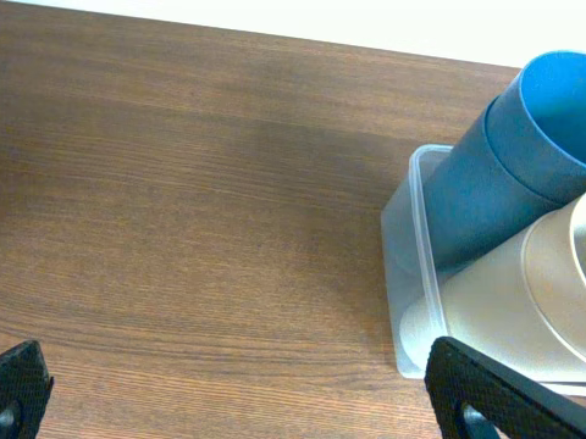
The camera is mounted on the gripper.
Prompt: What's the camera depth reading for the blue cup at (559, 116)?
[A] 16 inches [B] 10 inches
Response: B

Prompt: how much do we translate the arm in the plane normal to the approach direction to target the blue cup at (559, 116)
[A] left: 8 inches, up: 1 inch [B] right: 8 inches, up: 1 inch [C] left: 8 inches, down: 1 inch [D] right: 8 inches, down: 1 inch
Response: B

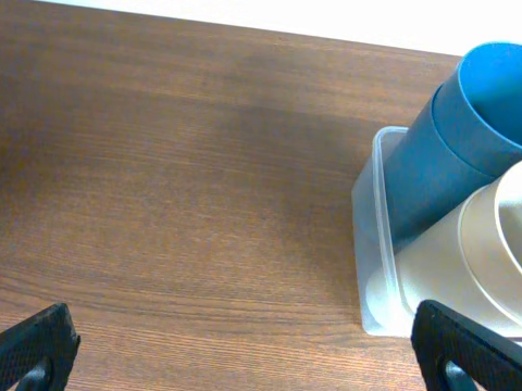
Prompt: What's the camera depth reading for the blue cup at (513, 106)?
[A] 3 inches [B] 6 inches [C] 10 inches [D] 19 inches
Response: C

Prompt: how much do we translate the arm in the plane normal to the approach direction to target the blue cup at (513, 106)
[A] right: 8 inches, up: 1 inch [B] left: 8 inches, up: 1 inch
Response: A

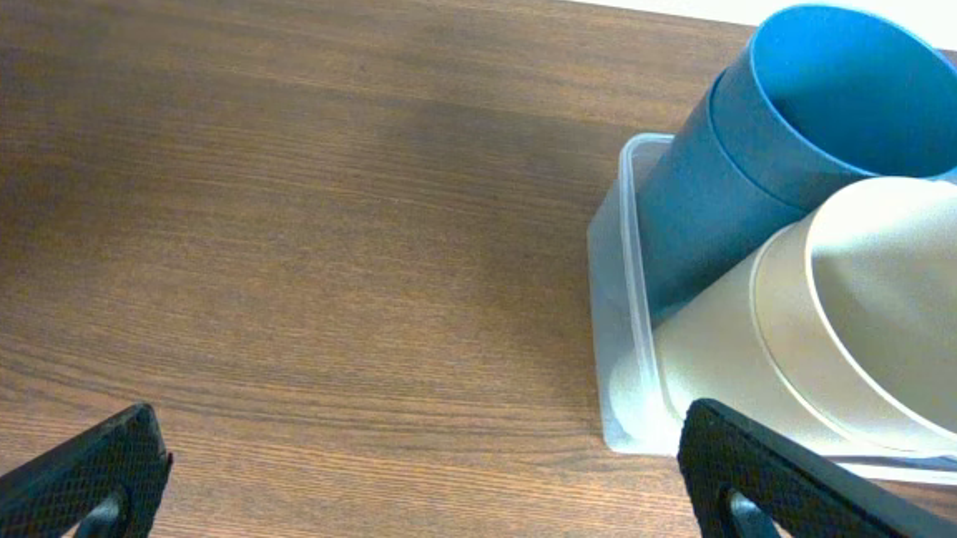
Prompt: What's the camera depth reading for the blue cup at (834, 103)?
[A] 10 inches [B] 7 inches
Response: A

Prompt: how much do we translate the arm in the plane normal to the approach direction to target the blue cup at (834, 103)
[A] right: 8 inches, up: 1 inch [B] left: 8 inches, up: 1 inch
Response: A

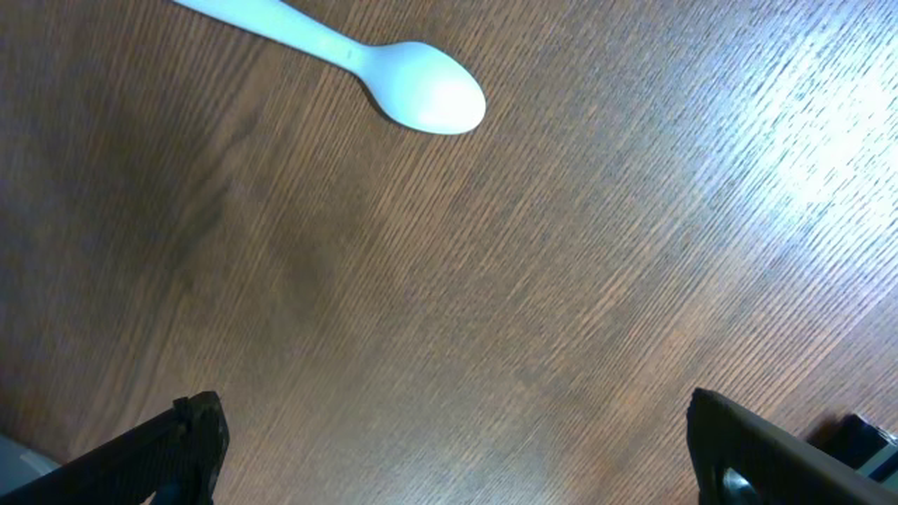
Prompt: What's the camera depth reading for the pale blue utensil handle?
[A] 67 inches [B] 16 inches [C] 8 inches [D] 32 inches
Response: C

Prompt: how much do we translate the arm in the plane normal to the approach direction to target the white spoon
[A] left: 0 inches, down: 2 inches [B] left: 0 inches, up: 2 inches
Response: B

